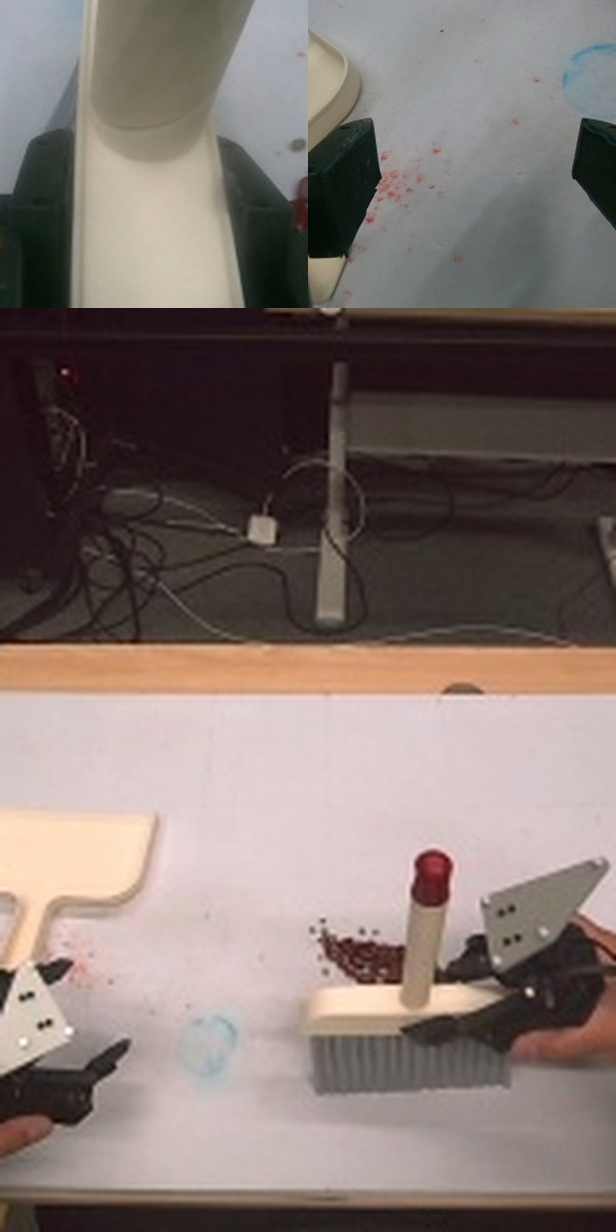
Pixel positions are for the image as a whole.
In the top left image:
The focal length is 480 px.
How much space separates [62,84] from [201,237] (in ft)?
0.466

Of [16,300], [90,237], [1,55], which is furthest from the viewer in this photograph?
[1,55]

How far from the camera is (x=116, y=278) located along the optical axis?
0.077 meters

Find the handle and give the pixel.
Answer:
(178, 16)

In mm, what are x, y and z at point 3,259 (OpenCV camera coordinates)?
(-22, 15, 66)

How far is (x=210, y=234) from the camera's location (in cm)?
8.4

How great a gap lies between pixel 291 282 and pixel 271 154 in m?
0.123

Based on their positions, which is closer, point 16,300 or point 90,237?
point 16,300

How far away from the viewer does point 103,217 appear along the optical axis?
0.084 metres

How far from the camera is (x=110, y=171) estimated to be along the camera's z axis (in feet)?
0.296

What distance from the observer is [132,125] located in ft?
0.304

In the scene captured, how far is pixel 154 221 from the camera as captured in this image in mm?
84

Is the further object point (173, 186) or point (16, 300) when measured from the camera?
point (173, 186)

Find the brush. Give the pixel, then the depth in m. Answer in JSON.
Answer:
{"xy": [160, 237], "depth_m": 0.082}

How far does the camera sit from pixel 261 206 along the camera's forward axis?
0.083m

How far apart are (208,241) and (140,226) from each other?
0.039 ft

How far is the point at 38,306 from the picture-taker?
0.251 ft

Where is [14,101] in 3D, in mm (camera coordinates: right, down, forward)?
(-61, -23, 202)

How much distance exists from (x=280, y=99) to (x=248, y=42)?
3.7 cm
